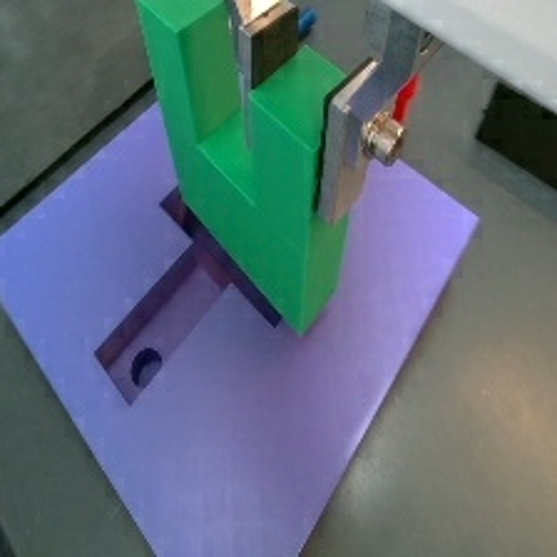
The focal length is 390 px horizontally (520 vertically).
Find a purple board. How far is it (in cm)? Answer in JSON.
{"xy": [242, 438], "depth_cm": 19.5}
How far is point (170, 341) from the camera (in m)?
0.239
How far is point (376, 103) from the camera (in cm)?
10.6
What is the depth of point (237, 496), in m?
0.183
